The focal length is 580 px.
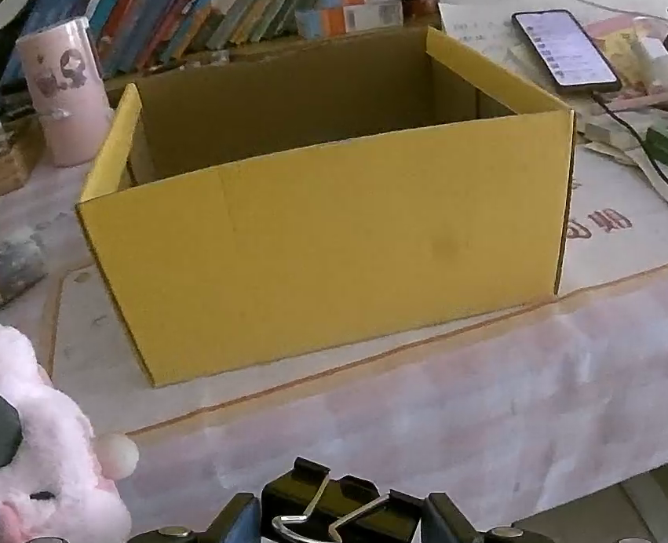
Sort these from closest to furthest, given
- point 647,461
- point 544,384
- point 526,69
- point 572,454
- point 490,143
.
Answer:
point 490,143 → point 544,384 → point 572,454 → point 647,461 → point 526,69

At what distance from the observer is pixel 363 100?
1.483ft

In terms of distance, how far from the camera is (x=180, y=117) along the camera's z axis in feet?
1.410

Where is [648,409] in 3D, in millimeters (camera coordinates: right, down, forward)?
(212, 86, 346)

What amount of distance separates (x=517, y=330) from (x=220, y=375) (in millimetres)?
164

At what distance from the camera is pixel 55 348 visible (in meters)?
0.349

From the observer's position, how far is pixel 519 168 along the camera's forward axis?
0.273 m

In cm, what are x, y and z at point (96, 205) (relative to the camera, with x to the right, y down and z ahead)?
(-10.3, -3.1, 24.1)

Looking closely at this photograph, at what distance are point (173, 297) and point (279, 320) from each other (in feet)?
0.181

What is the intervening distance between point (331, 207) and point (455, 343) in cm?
10.3

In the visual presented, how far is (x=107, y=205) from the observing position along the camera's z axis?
0.794 ft

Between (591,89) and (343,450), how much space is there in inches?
18.09

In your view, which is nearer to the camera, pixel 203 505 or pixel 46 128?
pixel 203 505

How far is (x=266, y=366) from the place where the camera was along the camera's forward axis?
30.9cm

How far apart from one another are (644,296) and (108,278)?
302 mm

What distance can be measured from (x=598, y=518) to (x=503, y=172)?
92.9 cm

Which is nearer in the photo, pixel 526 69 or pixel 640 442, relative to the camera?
pixel 640 442

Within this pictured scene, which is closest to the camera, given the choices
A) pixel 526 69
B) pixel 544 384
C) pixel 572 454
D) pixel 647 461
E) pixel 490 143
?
pixel 490 143

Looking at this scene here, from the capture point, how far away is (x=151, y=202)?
24.6 centimetres

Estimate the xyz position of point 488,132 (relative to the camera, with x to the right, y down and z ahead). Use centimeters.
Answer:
(7.0, -6.6, 25.9)

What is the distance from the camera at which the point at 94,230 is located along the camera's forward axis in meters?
0.247

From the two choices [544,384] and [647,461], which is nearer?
[544,384]

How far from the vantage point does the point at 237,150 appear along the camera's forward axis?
45.7cm
